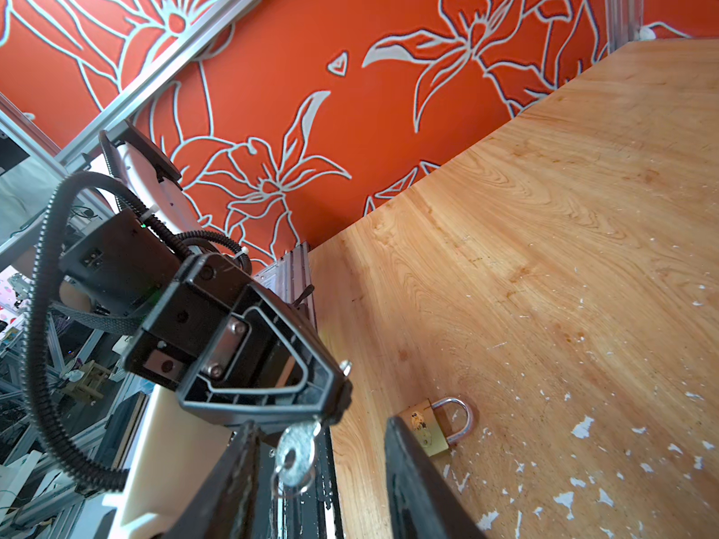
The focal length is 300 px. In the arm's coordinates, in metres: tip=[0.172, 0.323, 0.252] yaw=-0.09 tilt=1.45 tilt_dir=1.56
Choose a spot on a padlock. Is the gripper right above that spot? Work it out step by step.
Padlock: pixel (421, 420)
Spot straight below the gripper: below the picture
Gap right in the picture ≈ -0.020 m
Gap up in the picture ≈ 0.112 m
Picture right, in the arm's axes = (cos(yaw), sin(yaw)) = (cos(-0.09), sin(-0.09)) = (0.996, -0.090)
Picture up, in the arm's axes = (-sin(yaw), cos(yaw)) = (0.090, 0.996)
Move = gap right × picture right + gap up × picture up = -0.020 × (0.996, -0.090) + 0.112 × (0.090, 0.996) = (-0.010, 0.113) m
Target = tip + move = (0.172, 0.323) + (-0.010, 0.113) = (0.162, 0.436) m
Distance to move = √((-0.010)² + 0.113²) = 0.113 m
Lined up (within 0.02 m)? 0.113 ≥ 0.02, so no
